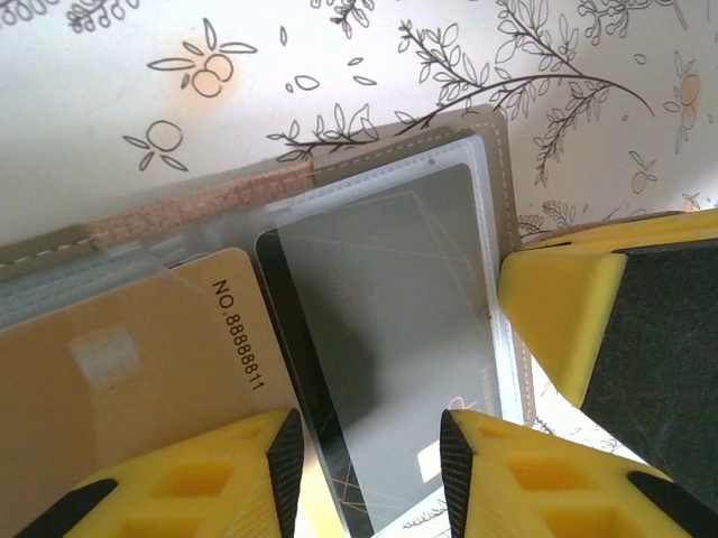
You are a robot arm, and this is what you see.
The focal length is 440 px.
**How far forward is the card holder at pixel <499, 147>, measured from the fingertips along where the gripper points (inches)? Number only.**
2.2

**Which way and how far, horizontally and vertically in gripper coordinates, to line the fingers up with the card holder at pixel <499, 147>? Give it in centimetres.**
right by 3.6, up by 4.9

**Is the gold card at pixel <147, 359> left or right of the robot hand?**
left

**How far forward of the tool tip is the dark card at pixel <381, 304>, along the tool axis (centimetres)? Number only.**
1.9

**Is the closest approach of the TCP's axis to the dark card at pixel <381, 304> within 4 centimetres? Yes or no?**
yes

